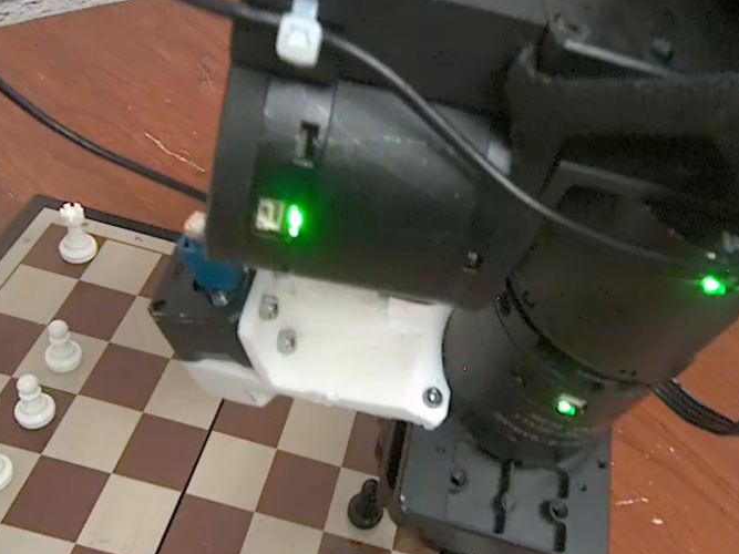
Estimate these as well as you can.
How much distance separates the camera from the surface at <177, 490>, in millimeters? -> approximately 336 millimeters
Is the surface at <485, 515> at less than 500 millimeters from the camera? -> yes
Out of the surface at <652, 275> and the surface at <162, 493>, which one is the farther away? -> the surface at <162, 493>
